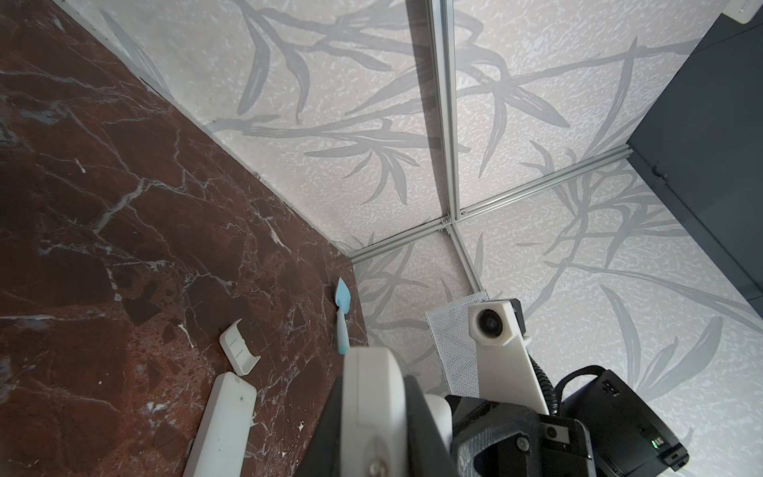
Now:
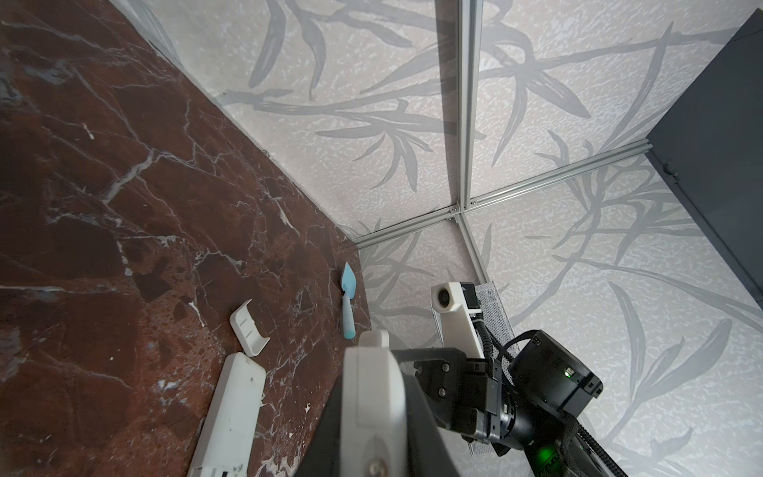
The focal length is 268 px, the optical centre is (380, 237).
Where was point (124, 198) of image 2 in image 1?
[115, 227]
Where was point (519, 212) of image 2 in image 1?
[509, 220]
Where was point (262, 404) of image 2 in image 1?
[253, 424]
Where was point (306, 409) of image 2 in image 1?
[300, 427]
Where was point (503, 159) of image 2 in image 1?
[489, 170]
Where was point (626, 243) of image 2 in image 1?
[614, 246]
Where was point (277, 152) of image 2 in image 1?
[268, 173]
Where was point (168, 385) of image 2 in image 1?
[156, 407]
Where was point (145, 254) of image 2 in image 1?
[134, 279]
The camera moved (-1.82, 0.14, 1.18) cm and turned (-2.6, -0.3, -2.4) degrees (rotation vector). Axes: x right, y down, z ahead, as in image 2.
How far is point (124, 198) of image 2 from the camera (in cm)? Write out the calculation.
Match in image 1: (115, 227)
Lens distortion: small
With the camera's turn undone = (115, 227) rotated by (2.6, 0.3, 2.4) degrees = (118, 204)
Disparity in x = 118 - 124 = -6 px, too small to triangulate
Depth by eye: about 23.3 cm
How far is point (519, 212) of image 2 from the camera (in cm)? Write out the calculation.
Match in image 1: (509, 220)
Lens distortion: small
With the camera's turn undone = (509, 220) rotated by (2.6, 0.3, 2.4) degrees = (512, 213)
Disparity in x = 512 - 519 = -7 px, too small to triangulate
Depth by eye: about 86.9 cm
